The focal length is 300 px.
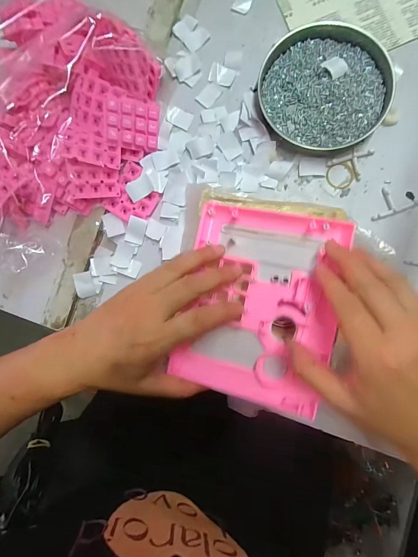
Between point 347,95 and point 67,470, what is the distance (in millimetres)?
556

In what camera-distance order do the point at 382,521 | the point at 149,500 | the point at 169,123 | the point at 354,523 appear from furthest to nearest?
the point at 354,523, the point at 382,521, the point at 169,123, the point at 149,500

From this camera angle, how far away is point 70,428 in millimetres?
407

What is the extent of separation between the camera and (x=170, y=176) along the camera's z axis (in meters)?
0.346

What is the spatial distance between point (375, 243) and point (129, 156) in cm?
27.8

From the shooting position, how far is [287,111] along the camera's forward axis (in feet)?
1.104

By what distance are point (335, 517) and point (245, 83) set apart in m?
0.998

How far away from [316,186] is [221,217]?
0.127 m

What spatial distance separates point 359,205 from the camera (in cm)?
32.7

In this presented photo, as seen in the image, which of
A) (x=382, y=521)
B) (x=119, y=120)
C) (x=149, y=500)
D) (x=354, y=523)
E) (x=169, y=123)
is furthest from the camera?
(x=354, y=523)

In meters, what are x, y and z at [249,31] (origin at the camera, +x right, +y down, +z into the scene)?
(0.047, -0.287, 0.349)

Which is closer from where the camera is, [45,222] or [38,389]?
[38,389]

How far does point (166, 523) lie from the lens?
224 millimetres

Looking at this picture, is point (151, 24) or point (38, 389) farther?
point (151, 24)

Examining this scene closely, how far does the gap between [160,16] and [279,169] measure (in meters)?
0.233

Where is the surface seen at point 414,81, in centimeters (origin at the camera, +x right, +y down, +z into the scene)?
(22.6, -21.7, 33.0)

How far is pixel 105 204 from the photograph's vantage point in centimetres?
33.5

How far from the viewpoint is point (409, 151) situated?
32.7cm

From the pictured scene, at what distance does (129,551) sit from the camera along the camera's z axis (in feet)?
0.640

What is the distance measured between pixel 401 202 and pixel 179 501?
0.365m

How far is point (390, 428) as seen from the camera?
0.198 metres

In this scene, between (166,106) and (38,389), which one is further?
(166,106)

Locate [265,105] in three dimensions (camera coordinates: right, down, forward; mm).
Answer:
(63, -193, 335)
